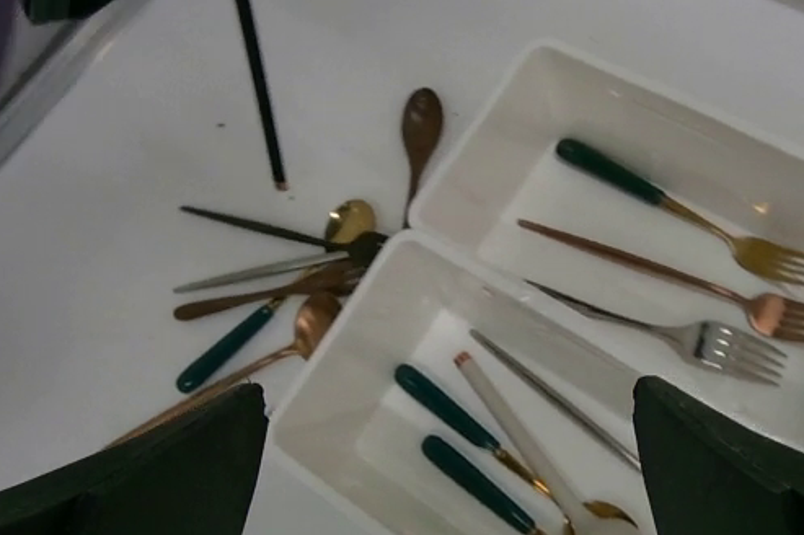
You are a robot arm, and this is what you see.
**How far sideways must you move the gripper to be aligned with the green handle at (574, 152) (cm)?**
right: 7.7 cm

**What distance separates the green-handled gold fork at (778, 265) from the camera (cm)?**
39.8 cm

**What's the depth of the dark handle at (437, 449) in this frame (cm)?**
39.8 cm

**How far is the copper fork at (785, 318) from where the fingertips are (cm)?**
30.8 cm

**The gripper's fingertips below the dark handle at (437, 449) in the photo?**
no

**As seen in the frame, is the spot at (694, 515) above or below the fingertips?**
below

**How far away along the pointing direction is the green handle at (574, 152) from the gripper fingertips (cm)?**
28.3 cm

